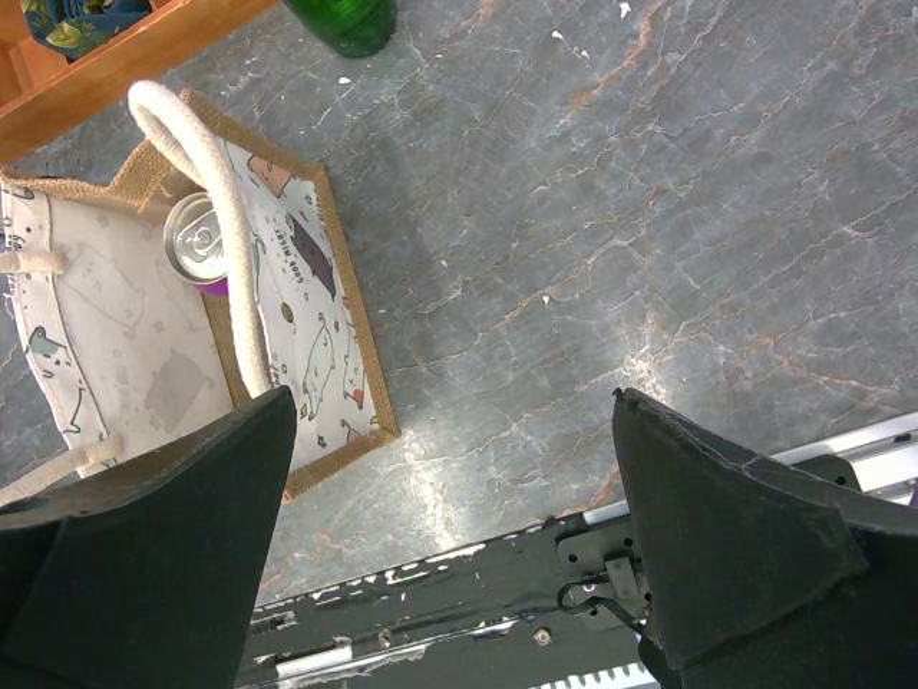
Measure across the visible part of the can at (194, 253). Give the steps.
Real span ≈ 5.5 cm
Endpoints: (184, 198), (202, 290)
Span in pixels = √((202 − 184)² + (290 − 198)²) = 94 px
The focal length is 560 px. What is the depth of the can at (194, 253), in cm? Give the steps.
Depth = focal length × real span ÷ span in pixels = 560 × 5.5 ÷ 94 = 32.8 cm
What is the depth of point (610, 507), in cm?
39.6
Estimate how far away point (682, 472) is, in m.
0.104
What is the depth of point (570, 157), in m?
0.393
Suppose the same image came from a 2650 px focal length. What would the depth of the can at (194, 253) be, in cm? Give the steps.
Depth = focal length × real span ÷ span in pixels = 2650 × 5.5 ÷ 94 = 155.1 cm
